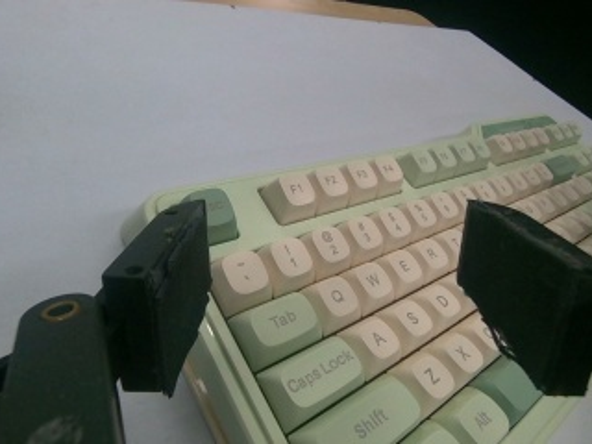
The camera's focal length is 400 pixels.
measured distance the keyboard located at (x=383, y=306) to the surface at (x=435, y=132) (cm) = 22.2
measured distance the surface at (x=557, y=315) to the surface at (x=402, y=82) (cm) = 34.2
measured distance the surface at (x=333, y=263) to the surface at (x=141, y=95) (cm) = 16.1
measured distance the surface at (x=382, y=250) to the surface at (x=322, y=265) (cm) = 3.3
